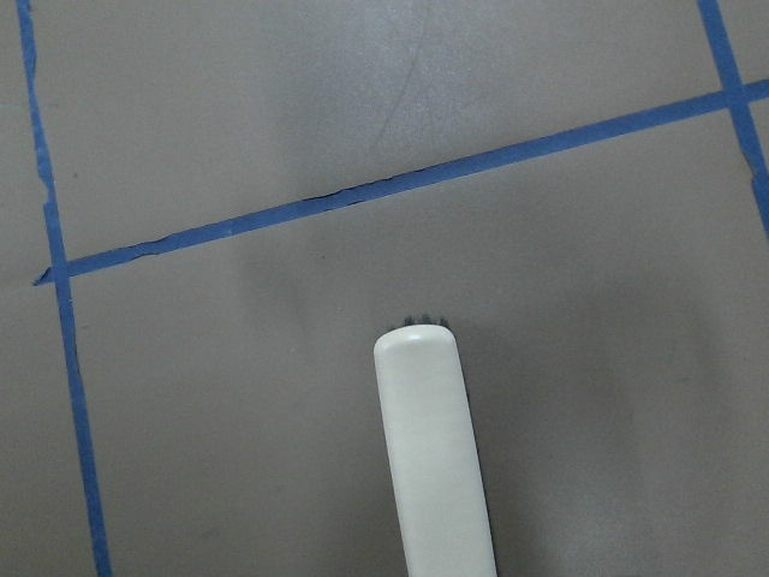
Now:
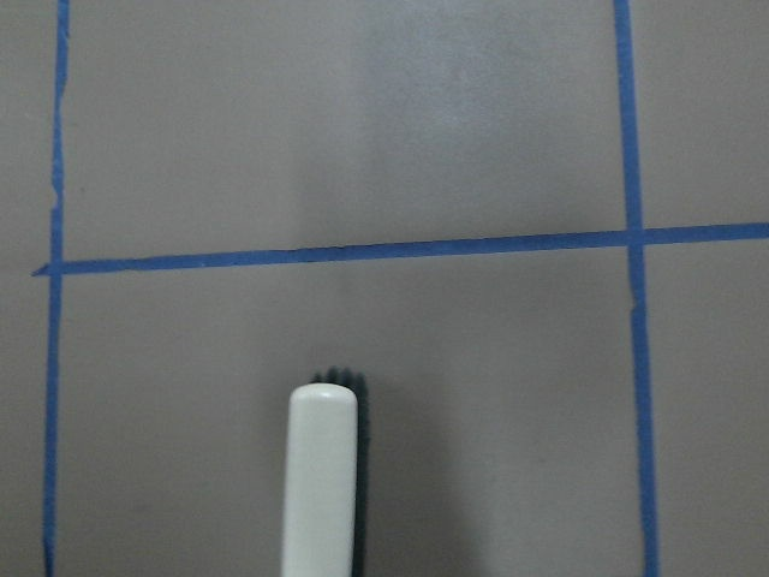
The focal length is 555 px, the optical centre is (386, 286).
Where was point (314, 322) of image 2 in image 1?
[374, 271]
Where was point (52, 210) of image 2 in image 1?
[44, 206]
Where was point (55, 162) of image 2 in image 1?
[39, 152]
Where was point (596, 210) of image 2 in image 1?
[683, 74]
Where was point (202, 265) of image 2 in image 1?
[230, 232]
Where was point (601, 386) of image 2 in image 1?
[734, 275]
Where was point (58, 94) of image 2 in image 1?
[29, 75]
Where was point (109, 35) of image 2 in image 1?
out of view
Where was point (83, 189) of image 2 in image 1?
[76, 175]
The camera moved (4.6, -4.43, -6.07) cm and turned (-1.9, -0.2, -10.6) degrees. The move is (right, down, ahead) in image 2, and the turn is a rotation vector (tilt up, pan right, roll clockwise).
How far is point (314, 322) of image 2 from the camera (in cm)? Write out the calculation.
Match in image 1: (374, 271)
Lens distortion: small
Without the rotation = (374, 271) rotated by (1.9, 0.2, 10.6) degrees = (381, 251)
Parallax in y = 251 - 322 = -71 px
Pixels from centre = 251 - 286 = -35 px
Depth = (focal length * move down - pixels from centre * move ahead) / parallax = (555 * (-4.43) - (-35) * (-6.07)) / (-71) = (-2458.65 - 212.45) / (-71) = -2671.1 / (-71) = 37.6 cm
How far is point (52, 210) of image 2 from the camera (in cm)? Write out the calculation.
Match in image 1: (44, 206)
Lens distortion: small
Without the rotation = (44, 206) rotated by (1.9, 0.2, 10.6) degrees = (67, 126)
Parallax in y = 126 - 210 = -84 px
Pixels from centre = 126 - 286 = -160 px
Depth = (focal length * move down - pixels from centre * move ahead) / parallax = (555 * (-4.43) - (-160) * (-6.07)) / (-84) = (-2458.65 - 971.2) / (-84) = -3429.85 / (-84) = 40.8 cm
